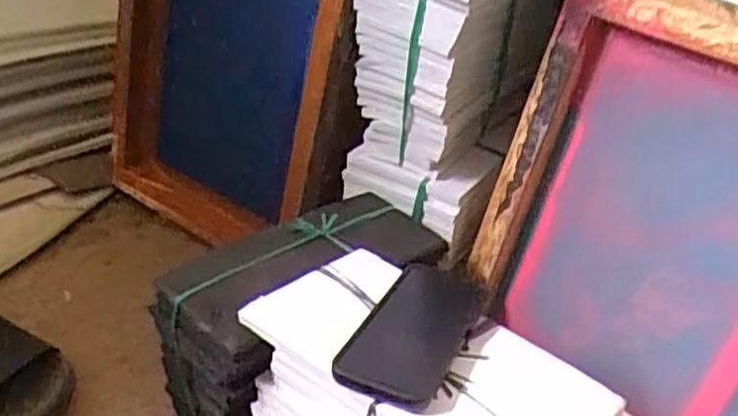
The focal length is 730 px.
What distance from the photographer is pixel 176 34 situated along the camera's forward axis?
42.54 inches

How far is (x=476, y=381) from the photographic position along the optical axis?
54.8cm

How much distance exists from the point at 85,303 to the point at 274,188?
363 mm

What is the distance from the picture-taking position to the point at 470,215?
0.815m

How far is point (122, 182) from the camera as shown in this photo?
1093 mm

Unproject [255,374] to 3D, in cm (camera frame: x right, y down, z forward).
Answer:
(-10.3, 15.1, 65.7)

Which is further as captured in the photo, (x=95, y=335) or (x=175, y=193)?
(x=175, y=193)

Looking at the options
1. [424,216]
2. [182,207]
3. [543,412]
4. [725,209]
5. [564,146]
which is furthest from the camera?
[182,207]

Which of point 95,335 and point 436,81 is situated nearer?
point 436,81

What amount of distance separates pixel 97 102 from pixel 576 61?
0.746m

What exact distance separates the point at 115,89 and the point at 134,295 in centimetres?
35.5

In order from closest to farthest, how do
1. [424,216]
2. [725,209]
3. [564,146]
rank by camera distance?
[725,209] < [564,146] < [424,216]

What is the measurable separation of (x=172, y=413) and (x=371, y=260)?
0.943ft

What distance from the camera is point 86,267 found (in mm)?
996

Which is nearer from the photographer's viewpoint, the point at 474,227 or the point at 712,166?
the point at 712,166

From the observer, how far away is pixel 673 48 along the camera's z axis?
25.38 inches

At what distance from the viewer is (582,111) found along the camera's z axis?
0.731 meters

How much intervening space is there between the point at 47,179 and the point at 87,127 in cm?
10.7

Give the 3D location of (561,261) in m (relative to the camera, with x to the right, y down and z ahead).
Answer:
(0.204, 0.057, 0.760)

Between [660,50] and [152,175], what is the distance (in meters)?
0.733

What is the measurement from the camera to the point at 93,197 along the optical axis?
3.509 ft

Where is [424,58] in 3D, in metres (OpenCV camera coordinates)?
(0.057, -0.150, 0.747)

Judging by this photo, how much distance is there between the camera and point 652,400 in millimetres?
718
